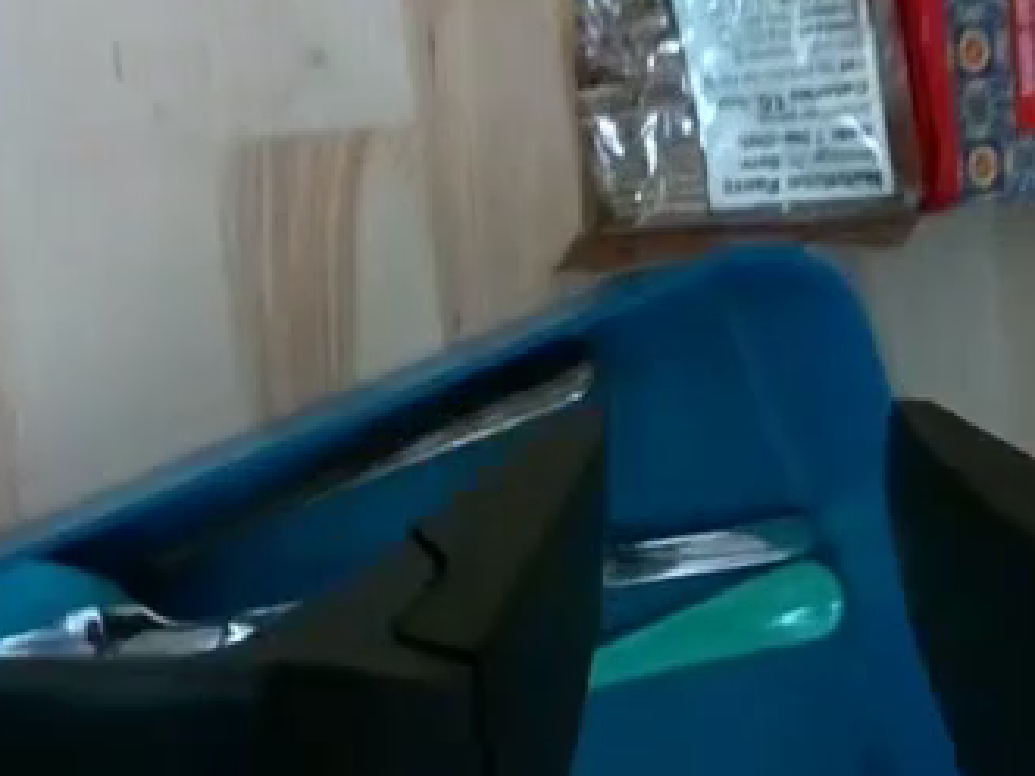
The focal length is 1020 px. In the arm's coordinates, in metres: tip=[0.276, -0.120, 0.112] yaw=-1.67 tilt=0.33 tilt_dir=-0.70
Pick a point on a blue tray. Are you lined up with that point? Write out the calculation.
Blue tray: at (727, 342)
Going straight down, the gripper lands at: (608, 309)
Gap right in the image ≈ 0.027 m
Gap up in the image ≈ -0.008 m
Image right, in the arm's axes = (cos(yaw), sin(yaw)) = (cos(-1.67), sin(-1.67)) = (-0.099, -0.995)
Image up, in the arm's axes = (-sin(yaw), cos(yaw)) = (0.995, -0.099)
Move = gap right × image right + gap up × image up = 0.027 × (-0.099, -0.995) + (-0.008) × (0.995, -0.099) = (-0.011, -0.026) m
New position = tip + move = (0.276, -0.120) + (-0.011, -0.026) = (0.265, -0.146) m
Distance to move = √((-0.011)² + (-0.026)²) = 0.028 m
Lined up (within 0.02 m)? 0.028 ≥ 0.02, so no
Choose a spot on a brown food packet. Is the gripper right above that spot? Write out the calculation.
Brown food packet: at (739, 54)
Going straight down, the gripper lands at: (608, 309)
Gap right in the image ≈ 0.021 m
Gap up in the image ≈ 0.052 m
Image right, in the arm's axes = (cos(yaw), sin(yaw)) = (cos(-1.67), sin(-1.67)) = (-0.099, -0.995)
Image up, in the arm's axes = (-sin(yaw), cos(yaw)) = (0.995, -0.099)
Move = gap right × image right + gap up × image up = 0.021 × (-0.099, -0.995) + 0.052 × (0.995, -0.099) = (0.050, -0.026) m
New position = tip + move = (0.276, -0.120) + (0.050, -0.026) = (0.326, -0.146) m
Distance to move = √(0.050² + (-0.026)²) = 0.056 m
Lined up (within 0.02 m)? 0.056 ≥ 0.02, so no
